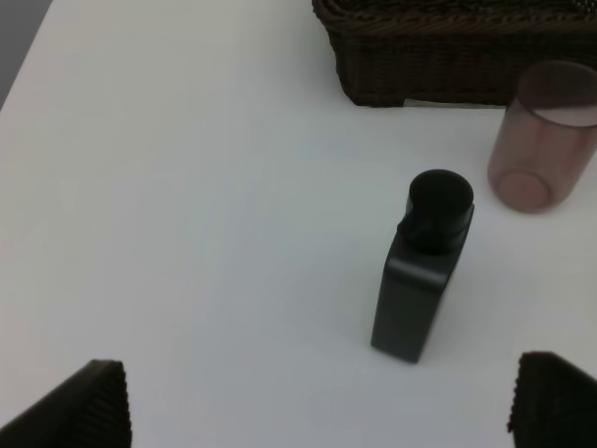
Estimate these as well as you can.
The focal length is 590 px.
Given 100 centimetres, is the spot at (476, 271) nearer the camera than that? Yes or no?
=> Yes
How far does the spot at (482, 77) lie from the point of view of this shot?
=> About 47.8 centimetres
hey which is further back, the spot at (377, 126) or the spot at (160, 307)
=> The spot at (377, 126)
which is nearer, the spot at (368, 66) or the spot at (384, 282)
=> The spot at (384, 282)
